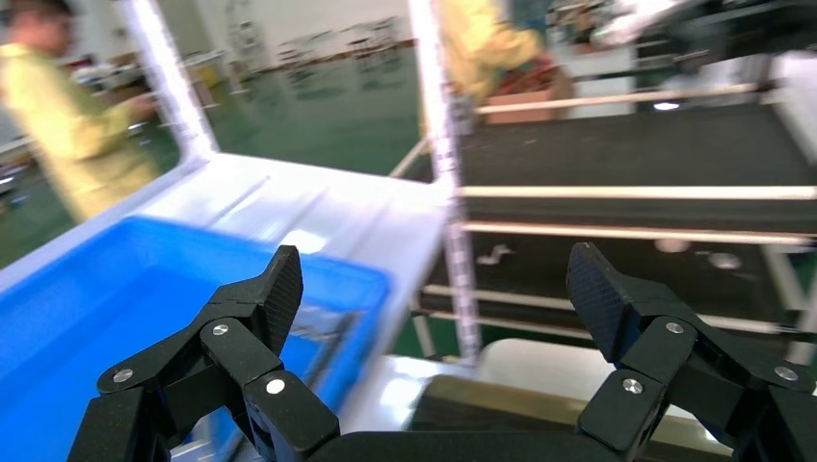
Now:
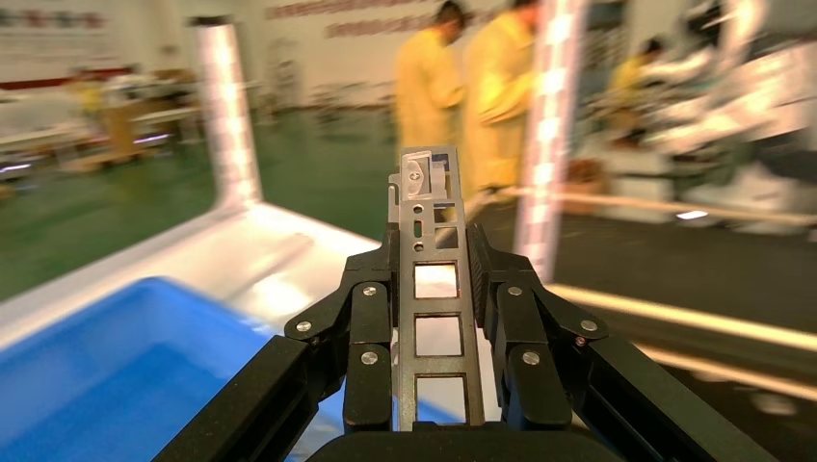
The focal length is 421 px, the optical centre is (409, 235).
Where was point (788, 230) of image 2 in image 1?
[742, 99]
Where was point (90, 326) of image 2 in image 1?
[90, 255]
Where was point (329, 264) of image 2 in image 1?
[284, 192]
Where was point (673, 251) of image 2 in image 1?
[627, 139]
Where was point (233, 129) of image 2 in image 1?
[178, 90]
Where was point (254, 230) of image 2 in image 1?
[221, 177]
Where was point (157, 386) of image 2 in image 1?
[154, 295]
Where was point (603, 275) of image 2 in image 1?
[559, 172]
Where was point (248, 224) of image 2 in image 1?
[213, 173]
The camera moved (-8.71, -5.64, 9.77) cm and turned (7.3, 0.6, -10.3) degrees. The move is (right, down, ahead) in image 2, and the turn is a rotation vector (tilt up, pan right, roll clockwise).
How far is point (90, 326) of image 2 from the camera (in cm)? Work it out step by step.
Match in image 1: (90, 255)
Lens distortion: small
With the camera's turn undone = (90, 255) rotated by (-7.3, -0.6, 10.3) degrees = (78, 250)
Disparity in y = 250 - 326 = -76 px
Pixels from centre = 250 - 235 = 15 px
Depth = (focal length * move down - pixels from centre * move ahead) / disparity = (421 * (-5.64) - 15 * 9.77) / (-76) = (-2374.44 - 146.55) / (-76) = -2520.99 / (-76) = 33.2 cm
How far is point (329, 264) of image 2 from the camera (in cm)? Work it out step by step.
Match in image 1: (284, 192)
Lens distortion: small
With the camera's turn undone = (284, 192) rotated by (-7.3, -0.6, 10.3) degrees = (285, 224)
Disparity in x = 285 - 329 = -44 px
Pixels from centre = 285 - 409 = -124 px
Depth = (focal length * move right - pixels from centre * move ahead) / disparity = (421 * (-8.71) - (-124) * 9.77) / (-44) = (-3666.91 - (-1211.48)) / (-44) = -2455.43 / (-44) = 55.8 cm
